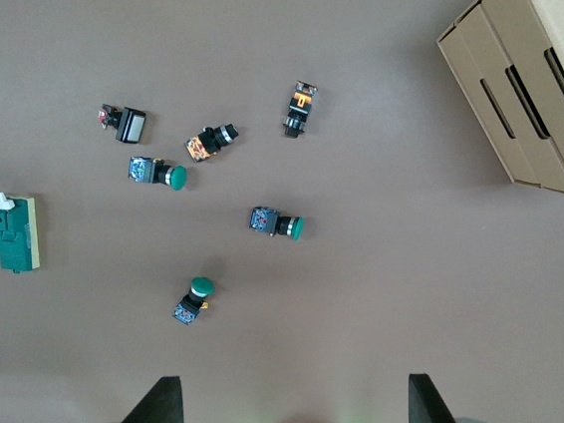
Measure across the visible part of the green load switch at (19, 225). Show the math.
Physical span ~ 12.3 cm
Edges: (19, 197), (19, 271)
Apparent span = 271 - 197 = 74 px
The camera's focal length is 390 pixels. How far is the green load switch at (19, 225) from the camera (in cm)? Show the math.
Distance = focal length * physical span / apparent span = 390 * 12.3 / 74 = 64.8 cm
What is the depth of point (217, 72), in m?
0.571
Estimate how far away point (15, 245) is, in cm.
61.4
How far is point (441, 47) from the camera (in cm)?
54.4
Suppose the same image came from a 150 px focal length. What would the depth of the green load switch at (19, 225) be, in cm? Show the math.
Distance = focal length * physical span / apparent span = 150 * 12.3 / 74 = 24.9 cm
